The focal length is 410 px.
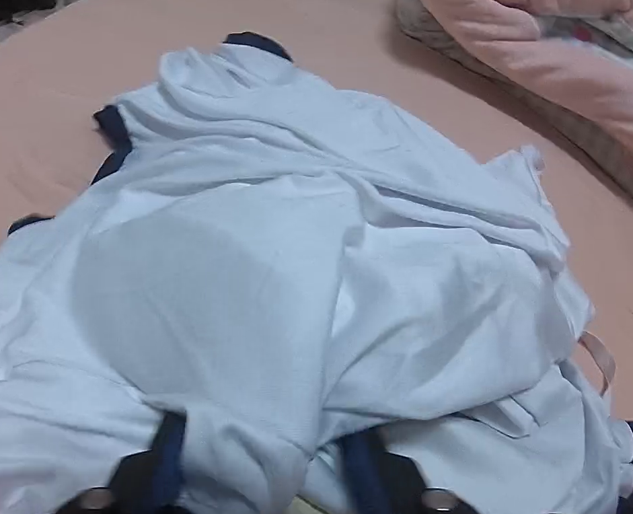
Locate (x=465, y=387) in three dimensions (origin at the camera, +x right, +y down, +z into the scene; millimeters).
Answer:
(47, 39, 119)

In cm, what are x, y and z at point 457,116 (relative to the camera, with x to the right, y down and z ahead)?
(16.7, -16.6, 44.8)

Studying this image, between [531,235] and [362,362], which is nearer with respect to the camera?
[362,362]

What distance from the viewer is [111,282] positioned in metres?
0.13

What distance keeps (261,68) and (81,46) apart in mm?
209

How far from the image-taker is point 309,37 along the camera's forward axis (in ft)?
1.59

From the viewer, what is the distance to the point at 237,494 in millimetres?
87

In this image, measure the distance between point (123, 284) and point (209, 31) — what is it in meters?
0.41

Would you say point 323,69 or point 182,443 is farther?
point 323,69

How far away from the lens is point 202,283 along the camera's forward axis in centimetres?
12.1

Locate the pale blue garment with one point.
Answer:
[272,270]

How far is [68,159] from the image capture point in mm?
239

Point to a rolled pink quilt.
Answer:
[608, 68]

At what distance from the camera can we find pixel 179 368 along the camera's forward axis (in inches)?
4.35

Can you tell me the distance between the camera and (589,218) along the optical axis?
408 millimetres

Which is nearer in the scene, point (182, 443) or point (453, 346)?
point (182, 443)

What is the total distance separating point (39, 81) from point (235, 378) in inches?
14.01

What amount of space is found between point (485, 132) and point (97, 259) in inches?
17.38

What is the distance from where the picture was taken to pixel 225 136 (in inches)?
8.73
